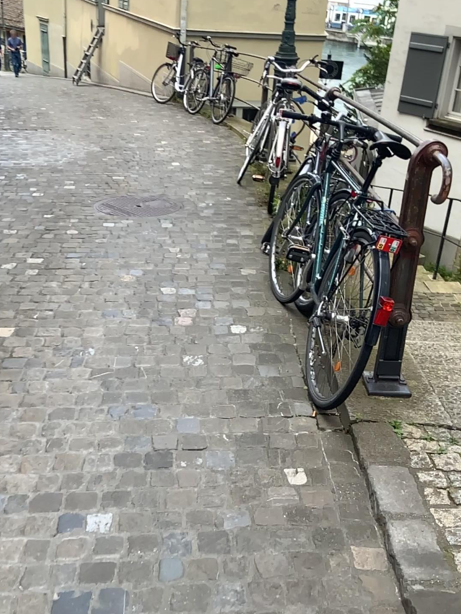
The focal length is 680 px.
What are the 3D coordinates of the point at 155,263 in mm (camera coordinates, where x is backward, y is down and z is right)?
(-4149, -271, -464)

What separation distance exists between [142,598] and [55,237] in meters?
3.19

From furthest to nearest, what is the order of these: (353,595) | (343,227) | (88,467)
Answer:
(343,227) > (88,467) > (353,595)

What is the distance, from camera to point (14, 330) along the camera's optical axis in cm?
320

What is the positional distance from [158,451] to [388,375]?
3.25 ft

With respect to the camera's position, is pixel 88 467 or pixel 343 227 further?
pixel 343 227

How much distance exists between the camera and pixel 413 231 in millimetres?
2455

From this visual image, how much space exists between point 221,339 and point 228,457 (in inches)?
36.7

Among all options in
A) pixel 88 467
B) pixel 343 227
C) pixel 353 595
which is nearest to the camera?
pixel 353 595

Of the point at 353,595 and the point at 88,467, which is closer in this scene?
the point at 353,595

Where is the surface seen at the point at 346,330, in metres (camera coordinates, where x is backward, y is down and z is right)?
(-2.68, 0.09, 0.46)

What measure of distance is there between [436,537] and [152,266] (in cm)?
257

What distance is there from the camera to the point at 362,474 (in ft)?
7.33

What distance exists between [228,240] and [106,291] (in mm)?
1221

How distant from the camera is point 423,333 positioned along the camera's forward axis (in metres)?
3.96

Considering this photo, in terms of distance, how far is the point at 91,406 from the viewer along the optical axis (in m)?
2.59

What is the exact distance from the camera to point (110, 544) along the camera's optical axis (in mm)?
1916

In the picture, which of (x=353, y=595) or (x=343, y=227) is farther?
(x=343, y=227)

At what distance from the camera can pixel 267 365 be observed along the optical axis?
2.95 m

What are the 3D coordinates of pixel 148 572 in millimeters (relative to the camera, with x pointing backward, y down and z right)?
(-1825, 716, -221)

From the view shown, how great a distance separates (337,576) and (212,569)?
336 mm

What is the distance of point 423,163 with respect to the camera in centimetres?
233

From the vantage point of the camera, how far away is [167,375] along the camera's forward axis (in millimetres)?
2849
